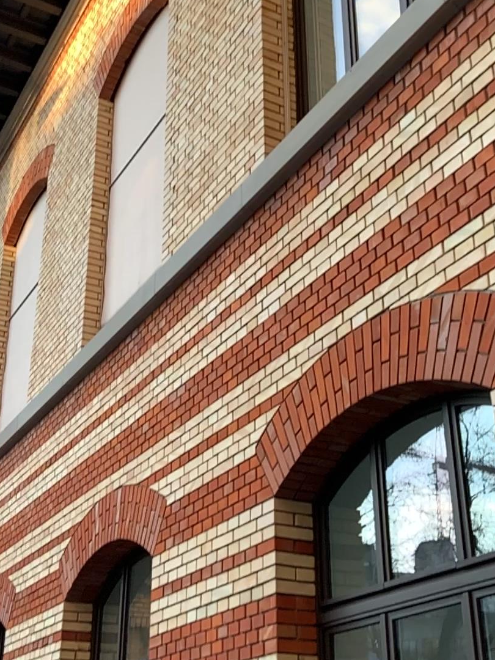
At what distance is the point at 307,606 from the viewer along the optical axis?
4897mm

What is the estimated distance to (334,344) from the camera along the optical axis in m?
4.87

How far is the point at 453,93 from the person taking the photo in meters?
4.32

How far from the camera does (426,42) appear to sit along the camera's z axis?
4574mm

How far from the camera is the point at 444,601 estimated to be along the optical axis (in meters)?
4.09

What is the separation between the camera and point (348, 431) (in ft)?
15.5

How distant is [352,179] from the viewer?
16.2ft

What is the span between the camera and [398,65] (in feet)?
15.6
